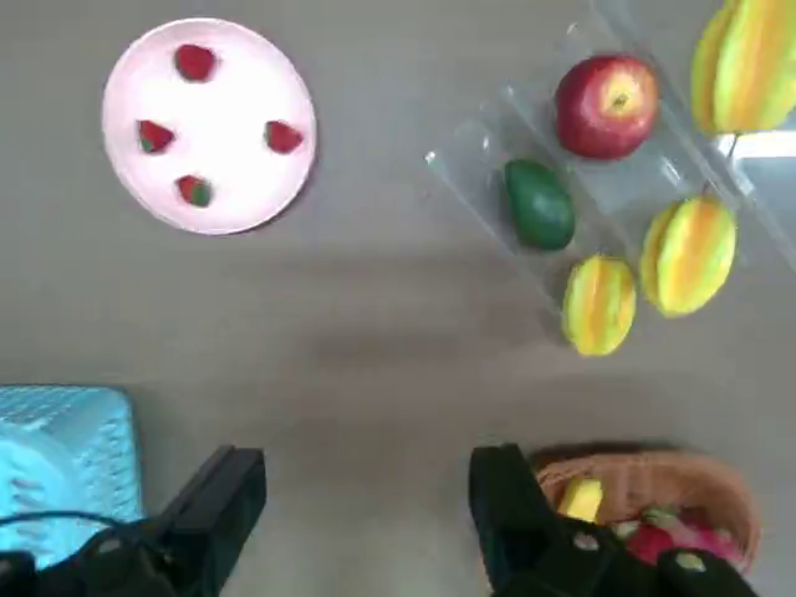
What's nearer the camera in this picture, the apple or the fruit at (540,204)?
=> the apple
How wide must the gripper open to fit around the fruit at (540,204)?
=> ~5.5 cm
Quick check: the apple wider than 13 cm?
=> no
